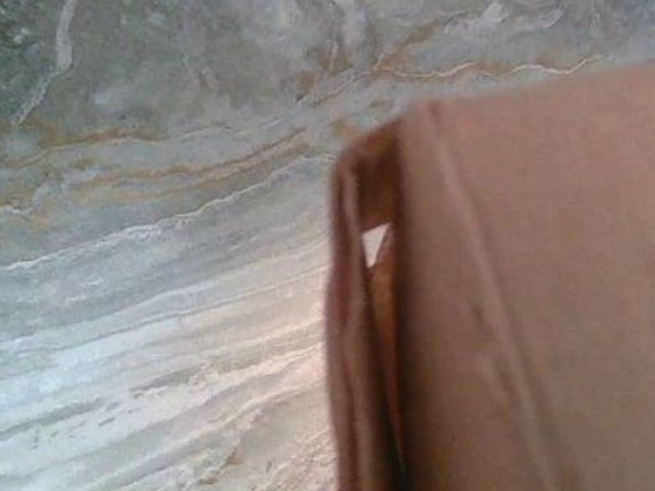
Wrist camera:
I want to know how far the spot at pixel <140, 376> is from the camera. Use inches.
6 in
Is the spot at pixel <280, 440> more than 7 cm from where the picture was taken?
Yep
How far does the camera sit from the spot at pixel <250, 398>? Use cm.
16 cm
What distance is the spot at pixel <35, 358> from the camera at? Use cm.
13 cm
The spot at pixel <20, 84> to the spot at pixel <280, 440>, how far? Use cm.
10 cm
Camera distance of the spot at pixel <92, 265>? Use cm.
13 cm
